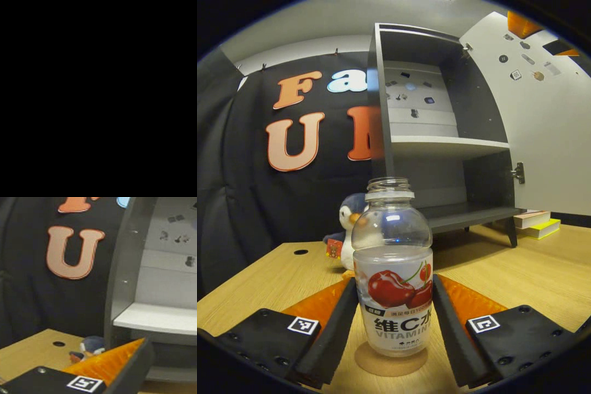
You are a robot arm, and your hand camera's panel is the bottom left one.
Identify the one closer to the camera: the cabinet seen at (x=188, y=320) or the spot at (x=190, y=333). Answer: spot at (x=190, y=333)
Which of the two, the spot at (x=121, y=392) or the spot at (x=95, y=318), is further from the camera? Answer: spot at (x=95, y=318)
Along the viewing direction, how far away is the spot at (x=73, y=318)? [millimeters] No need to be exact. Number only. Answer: 1110
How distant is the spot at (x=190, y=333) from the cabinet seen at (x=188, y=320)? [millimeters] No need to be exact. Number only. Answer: 95
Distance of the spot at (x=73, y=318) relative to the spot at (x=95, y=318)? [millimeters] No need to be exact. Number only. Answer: 125
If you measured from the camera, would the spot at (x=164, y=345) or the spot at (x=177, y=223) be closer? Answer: spot at (x=177, y=223)
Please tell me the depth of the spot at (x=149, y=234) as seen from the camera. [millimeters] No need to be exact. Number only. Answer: 751
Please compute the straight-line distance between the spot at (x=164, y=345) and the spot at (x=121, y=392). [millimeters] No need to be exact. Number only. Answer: 791
